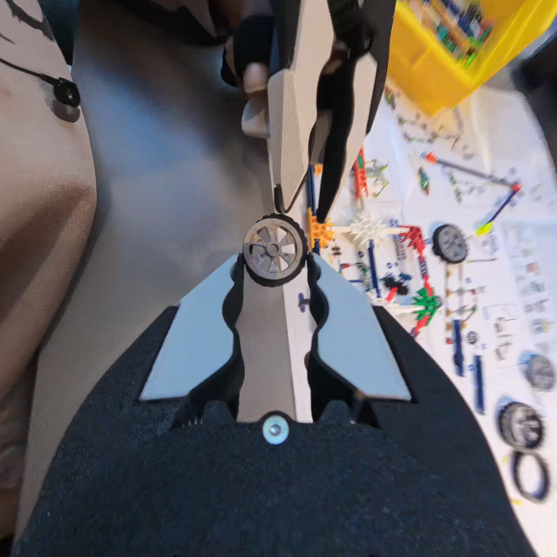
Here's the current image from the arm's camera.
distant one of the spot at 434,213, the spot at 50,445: The spot at 434,213
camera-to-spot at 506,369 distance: 24.8 cm
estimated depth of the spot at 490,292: 26.4 cm
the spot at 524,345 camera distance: 26.3 cm
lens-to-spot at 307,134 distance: 12.4 cm
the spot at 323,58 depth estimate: 12.0 cm
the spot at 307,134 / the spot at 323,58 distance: 3.7 cm
